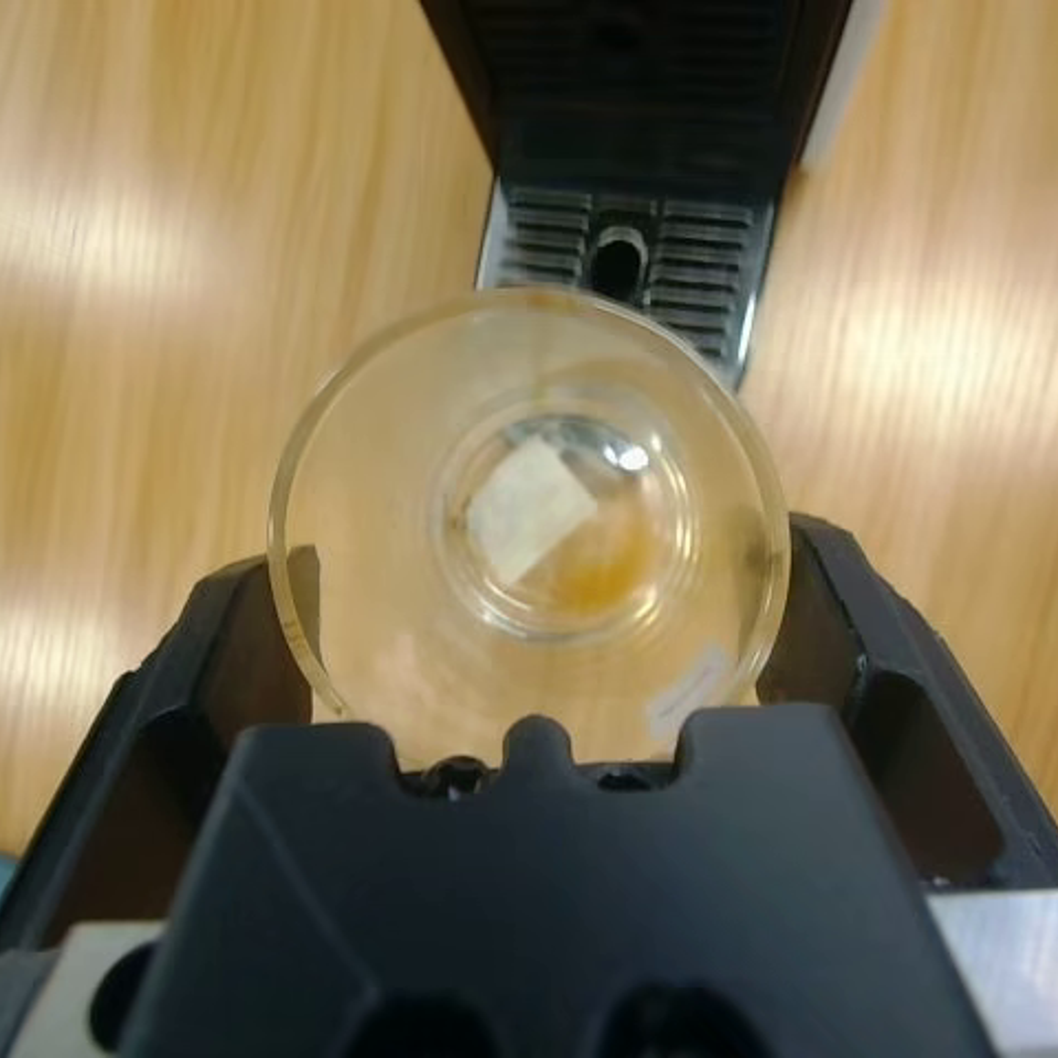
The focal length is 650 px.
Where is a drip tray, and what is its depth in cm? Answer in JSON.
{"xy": [675, 258], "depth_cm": 18.6}
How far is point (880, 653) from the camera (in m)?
0.081
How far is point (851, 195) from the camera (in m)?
0.200
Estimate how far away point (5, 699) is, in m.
0.263
